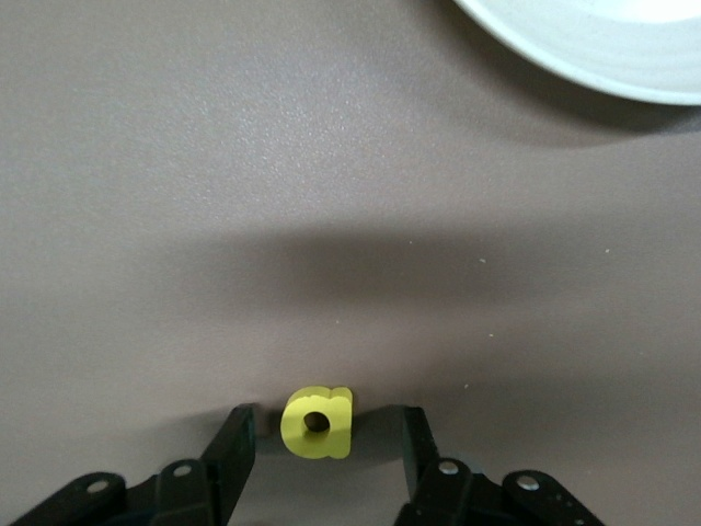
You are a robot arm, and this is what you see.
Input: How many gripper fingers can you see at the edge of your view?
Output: There are two gripper fingers.
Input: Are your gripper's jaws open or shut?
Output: Open
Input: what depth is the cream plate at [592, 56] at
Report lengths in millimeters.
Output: 128 millimetres
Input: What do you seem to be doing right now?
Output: Picking up or placing a yellow letter-shaped piece
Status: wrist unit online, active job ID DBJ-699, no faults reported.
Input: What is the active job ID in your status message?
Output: DBJ-699
